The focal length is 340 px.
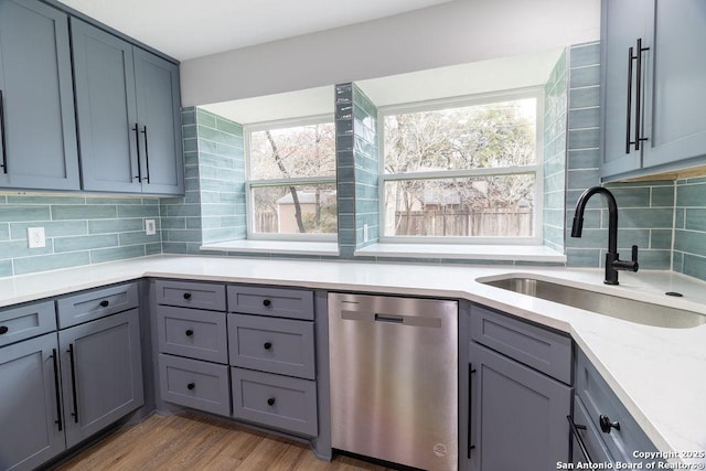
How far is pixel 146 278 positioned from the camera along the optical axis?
1957 mm

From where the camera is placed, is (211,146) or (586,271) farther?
(211,146)

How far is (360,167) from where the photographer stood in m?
2.14

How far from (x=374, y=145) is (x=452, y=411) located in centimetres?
171

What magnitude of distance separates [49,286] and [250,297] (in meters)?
0.91

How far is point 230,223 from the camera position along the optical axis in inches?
107

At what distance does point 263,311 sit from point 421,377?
2.72ft

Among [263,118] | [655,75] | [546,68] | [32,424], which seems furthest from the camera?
[263,118]

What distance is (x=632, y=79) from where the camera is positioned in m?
1.29

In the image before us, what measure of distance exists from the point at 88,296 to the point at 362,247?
1.49 m

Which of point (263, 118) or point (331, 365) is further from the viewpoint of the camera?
point (263, 118)

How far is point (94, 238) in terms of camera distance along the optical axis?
85.5 inches

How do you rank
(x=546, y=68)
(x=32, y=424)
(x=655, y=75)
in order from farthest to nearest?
(x=546, y=68) > (x=32, y=424) > (x=655, y=75)

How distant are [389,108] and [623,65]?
1.36 metres

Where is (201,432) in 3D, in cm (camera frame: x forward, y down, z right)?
(188, 110, -85)

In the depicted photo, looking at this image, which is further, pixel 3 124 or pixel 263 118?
pixel 263 118

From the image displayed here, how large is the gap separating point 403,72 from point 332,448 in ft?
6.69

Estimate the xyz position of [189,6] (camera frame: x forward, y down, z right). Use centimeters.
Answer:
(177, -121, -86)

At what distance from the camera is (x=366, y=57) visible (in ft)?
6.49

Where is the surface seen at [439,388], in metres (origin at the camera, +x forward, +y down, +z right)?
(1.45, 0.66, 0.37)

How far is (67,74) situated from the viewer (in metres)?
1.78

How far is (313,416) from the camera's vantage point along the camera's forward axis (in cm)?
166

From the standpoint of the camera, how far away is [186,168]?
2.48 meters
